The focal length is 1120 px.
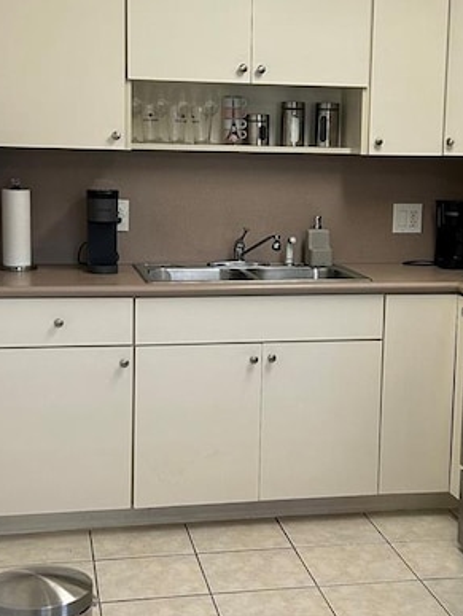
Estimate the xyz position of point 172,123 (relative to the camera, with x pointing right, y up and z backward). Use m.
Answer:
(-0.23, 0.72, -4.35)

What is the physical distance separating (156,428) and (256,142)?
3.94 ft

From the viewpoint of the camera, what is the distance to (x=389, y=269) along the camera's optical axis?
4542 millimetres

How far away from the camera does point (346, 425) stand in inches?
165

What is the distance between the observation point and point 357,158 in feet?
15.4

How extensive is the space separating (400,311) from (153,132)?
1178mm

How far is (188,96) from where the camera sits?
443cm

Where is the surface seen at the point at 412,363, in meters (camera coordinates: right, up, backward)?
(0.68, -0.21, -4.18)

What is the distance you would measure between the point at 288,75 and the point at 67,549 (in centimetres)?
190

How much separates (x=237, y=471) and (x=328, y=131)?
140cm

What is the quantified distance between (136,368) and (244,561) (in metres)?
0.77

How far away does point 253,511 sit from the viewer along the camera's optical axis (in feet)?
13.9

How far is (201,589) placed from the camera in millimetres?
3627

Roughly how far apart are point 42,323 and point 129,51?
1.04 metres

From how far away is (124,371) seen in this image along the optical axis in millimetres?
3987

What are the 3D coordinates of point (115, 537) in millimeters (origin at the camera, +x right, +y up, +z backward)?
(-415, -823, -4077)

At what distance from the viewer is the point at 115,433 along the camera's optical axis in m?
4.02

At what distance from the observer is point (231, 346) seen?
4.05 metres
